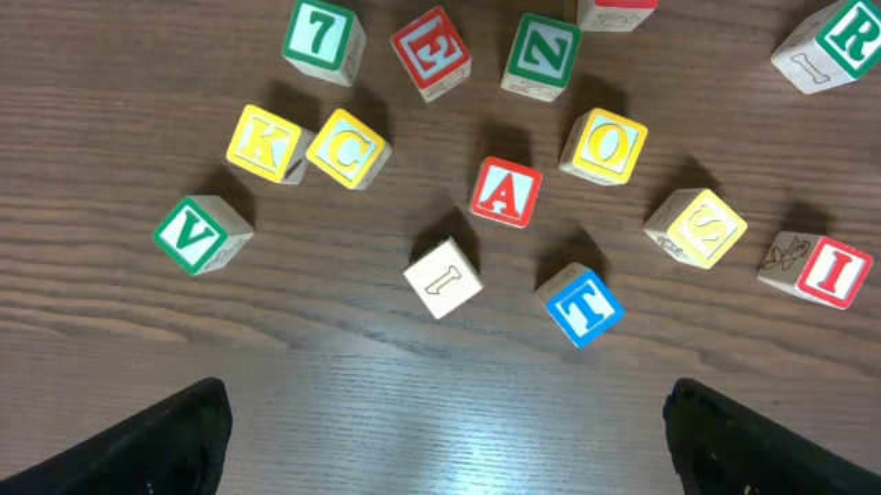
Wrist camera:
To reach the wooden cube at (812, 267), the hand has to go right.
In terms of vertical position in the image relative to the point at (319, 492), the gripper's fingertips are further up.
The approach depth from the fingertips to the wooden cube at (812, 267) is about 12.3 cm.
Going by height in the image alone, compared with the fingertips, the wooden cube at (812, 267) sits higher.
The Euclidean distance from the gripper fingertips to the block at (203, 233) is 18.0 cm.
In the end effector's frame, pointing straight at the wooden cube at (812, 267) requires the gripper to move down.
